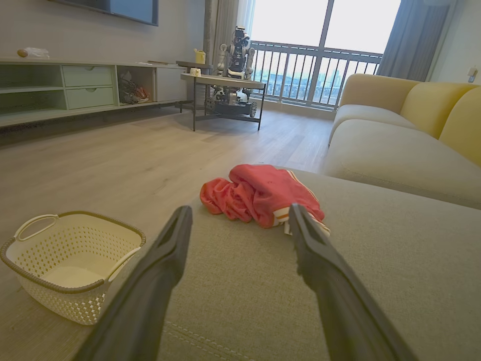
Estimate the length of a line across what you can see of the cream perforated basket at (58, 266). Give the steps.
True span ≈ 25.2 cm
Edge pixels: (38, 301), (92, 213)
Apparent span = √((92 − 38)² + (301 − 213)²) = 103 px
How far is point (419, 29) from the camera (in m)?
2.956
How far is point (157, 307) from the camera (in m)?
0.068
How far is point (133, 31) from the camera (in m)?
2.435
